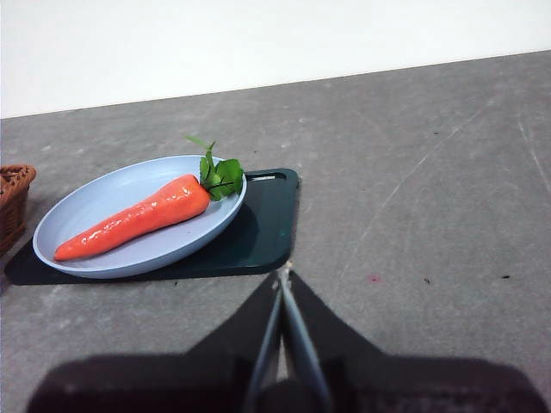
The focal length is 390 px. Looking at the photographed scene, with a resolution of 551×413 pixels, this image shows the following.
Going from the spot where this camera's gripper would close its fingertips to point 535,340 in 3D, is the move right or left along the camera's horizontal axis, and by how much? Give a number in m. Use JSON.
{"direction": "right", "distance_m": 0.148}

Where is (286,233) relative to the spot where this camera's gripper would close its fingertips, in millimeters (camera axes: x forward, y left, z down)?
(216, -2, -5)

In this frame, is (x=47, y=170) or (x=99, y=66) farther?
(x=99, y=66)

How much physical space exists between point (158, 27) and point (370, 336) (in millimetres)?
675

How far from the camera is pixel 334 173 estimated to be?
0.429m

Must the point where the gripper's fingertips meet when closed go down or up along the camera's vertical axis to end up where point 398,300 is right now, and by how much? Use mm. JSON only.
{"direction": "down", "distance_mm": 36}

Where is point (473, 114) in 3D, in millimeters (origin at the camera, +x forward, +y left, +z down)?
(496, -243, -115)

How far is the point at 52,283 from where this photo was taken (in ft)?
1.121

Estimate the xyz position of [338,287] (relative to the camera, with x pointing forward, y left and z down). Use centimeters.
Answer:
(28.8, -4.2, 6.1)

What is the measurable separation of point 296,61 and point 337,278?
529mm

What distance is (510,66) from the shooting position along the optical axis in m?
0.625

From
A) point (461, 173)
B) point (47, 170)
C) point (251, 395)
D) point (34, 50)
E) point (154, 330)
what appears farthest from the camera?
point (34, 50)

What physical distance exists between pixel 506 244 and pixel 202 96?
607 millimetres

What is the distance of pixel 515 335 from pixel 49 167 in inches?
23.67

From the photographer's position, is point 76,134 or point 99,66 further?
point 99,66

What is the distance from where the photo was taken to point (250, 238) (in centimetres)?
34.4

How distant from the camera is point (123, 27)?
71.4cm

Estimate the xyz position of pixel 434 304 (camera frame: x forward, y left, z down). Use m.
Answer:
(0.262, -0.102, 0.067)

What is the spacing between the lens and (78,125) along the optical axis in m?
0.717

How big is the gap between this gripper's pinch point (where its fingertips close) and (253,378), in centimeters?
4.8

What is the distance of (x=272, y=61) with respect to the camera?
0.721m

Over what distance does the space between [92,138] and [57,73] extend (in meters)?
0.240

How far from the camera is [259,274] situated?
31.5cm

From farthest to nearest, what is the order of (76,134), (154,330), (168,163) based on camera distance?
(76,134), (168,163), (154,330)

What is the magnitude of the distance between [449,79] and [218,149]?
1.260 feet

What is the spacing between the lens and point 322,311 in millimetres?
98
